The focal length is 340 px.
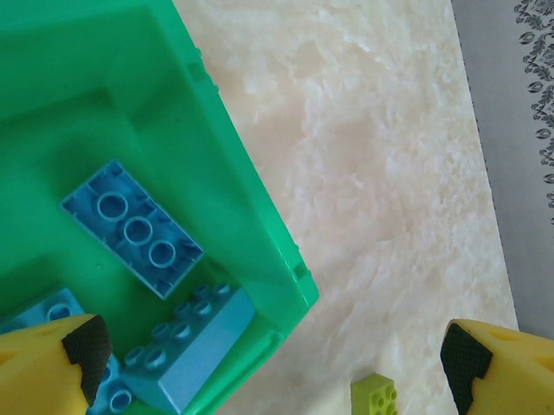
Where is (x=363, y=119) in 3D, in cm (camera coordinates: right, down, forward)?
(8.1, -7.9, 29.5)

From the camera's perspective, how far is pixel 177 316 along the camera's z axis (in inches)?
6.91

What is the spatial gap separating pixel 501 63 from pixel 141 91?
45.5cm

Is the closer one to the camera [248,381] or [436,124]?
[248,381]

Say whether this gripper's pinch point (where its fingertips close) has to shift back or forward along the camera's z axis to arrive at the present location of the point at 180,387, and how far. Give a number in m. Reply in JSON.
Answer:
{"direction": "forward", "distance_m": 0.049}

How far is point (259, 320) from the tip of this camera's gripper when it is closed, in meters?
0.094

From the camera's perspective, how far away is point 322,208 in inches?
10.34

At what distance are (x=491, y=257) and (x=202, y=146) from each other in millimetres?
430

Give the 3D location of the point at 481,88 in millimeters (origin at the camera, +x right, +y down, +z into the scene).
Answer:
(270, -157, 433)

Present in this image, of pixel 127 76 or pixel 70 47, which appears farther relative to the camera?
pixel 127 76

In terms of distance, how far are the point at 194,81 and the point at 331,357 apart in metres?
0.227

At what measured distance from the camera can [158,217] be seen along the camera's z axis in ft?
0.550

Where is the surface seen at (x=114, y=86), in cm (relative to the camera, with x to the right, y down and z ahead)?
(-7.7, -6.1, 16.6)

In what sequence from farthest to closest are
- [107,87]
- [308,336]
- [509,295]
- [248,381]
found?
[509,295] → [308,336] → [248,381] → [107,87]

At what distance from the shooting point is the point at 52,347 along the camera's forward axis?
0.072m

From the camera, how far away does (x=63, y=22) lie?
0.099 metres

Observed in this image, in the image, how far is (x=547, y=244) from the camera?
0.445 m

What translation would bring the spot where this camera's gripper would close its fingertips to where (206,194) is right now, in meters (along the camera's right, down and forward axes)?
(-0.030, -0.041, 0.060)

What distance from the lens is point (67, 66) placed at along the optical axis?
0.420ft

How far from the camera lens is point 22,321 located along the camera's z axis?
0.134m

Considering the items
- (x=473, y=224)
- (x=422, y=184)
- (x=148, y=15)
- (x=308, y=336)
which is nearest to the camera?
(x=148, y=15)

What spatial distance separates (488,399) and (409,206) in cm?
27.1

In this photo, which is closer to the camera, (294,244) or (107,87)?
(294,244)

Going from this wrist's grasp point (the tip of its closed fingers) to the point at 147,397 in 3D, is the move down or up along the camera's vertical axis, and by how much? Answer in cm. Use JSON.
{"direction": "down", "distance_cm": 4.9}

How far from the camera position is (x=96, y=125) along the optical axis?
6.78 inches

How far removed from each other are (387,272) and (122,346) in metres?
0.225

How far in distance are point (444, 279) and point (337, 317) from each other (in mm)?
162
